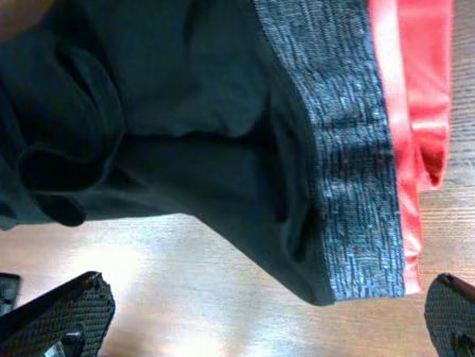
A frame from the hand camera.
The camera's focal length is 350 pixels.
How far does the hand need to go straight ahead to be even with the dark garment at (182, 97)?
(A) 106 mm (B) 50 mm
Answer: A
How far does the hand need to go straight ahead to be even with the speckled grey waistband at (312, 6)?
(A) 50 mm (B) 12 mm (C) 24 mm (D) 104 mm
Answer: A
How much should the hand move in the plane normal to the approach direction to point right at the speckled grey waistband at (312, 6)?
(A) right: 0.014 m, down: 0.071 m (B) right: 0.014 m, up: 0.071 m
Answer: B
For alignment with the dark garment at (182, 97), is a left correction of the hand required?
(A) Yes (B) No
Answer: A
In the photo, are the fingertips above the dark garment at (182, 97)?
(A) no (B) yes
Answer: A
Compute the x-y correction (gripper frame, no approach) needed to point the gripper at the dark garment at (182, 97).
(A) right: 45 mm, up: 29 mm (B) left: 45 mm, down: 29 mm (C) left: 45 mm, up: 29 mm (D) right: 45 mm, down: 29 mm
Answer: C
